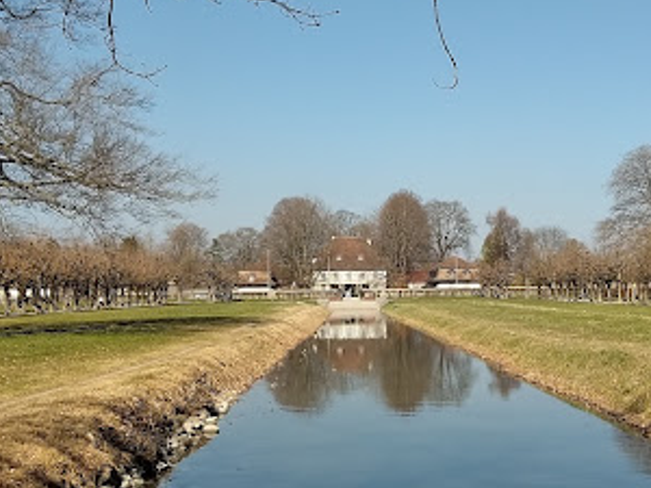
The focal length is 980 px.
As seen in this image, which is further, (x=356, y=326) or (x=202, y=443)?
(x=356, y=326)

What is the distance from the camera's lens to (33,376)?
2103 cm

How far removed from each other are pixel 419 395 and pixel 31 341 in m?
12.6

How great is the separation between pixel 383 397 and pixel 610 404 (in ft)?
20.4

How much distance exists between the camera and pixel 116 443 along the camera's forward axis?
16.0 meters

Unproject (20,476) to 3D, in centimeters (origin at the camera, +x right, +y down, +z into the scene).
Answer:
(-366, 281, 1205)

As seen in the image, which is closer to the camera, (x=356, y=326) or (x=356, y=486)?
(x=356, y=486)

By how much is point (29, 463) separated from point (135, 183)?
14.5 meters

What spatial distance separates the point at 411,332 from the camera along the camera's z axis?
59.2 metres

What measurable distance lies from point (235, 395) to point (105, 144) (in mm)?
7561

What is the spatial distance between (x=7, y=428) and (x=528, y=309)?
200 feet

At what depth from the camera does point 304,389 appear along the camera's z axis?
2873 centimetres

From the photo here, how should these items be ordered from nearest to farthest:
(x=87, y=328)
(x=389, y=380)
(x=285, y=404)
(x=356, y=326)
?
(x=285, y=404)
(x=389, y=380)
(x=87, y=328)
(x=356, y=326)

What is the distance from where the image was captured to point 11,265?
78.8m

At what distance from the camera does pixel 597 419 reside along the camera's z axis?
70.7 ft

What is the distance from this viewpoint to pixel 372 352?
43.3m

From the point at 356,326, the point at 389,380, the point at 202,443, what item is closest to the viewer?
the point at 202,443

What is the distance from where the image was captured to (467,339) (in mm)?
46790

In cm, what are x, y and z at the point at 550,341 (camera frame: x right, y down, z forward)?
(823, 358, 3538)

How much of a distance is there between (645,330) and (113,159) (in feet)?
73.5

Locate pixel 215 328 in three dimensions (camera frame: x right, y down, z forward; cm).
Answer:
(-489, 383, 4450)

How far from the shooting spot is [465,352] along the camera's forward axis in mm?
43071

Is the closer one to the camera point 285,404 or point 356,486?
point 356,486
